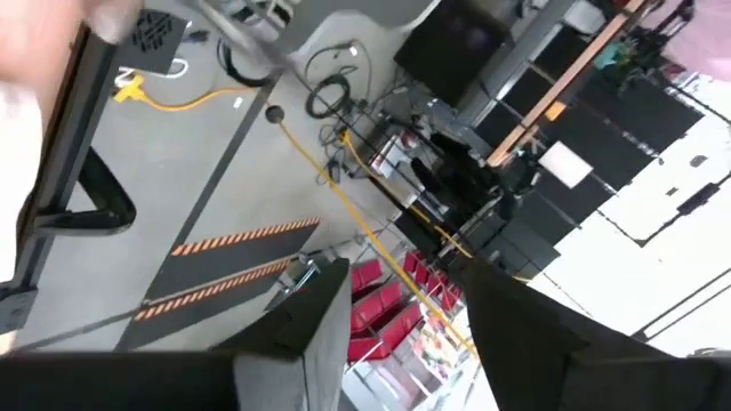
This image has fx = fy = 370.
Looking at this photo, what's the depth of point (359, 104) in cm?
228
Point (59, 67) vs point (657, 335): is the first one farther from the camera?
no
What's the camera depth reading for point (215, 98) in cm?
146
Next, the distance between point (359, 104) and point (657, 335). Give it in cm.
268
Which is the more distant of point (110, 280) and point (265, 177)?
point (265, 177)
